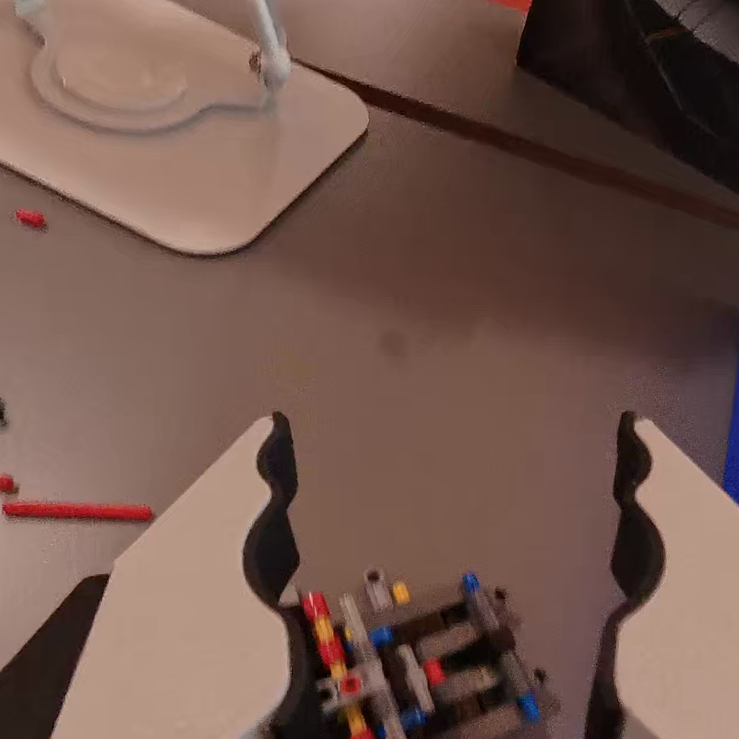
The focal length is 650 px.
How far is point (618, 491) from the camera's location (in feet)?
0.41

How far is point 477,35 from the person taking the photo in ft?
1.65

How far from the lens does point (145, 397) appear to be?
282 millimetres

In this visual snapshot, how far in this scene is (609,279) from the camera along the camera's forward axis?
0.36 meters

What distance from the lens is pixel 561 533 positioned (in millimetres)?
259

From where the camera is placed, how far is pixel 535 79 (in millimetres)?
480

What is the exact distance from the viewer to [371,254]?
35.2 cm
